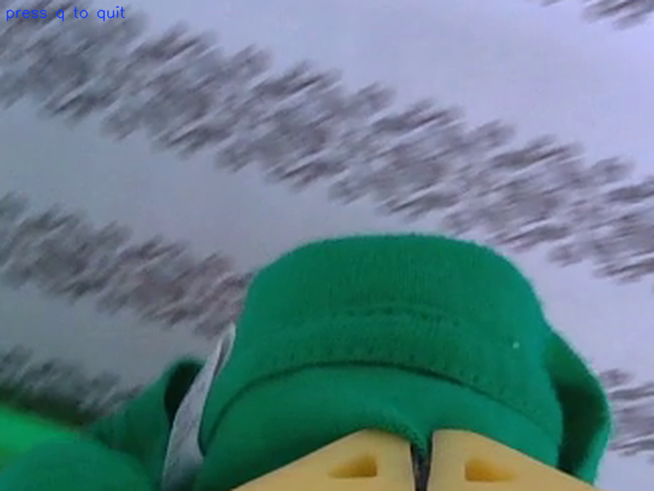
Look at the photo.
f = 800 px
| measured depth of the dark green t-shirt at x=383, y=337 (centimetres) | 10.0 |
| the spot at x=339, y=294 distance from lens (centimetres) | 10.7 |
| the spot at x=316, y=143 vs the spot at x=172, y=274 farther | spot at x=172, y=274 |
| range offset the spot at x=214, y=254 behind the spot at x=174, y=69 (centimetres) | 7.2 |
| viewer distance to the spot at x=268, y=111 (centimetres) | 39.0 |
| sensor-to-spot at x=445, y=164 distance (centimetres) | 38.7 |
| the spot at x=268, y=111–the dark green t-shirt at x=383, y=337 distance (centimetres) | 30.2 |
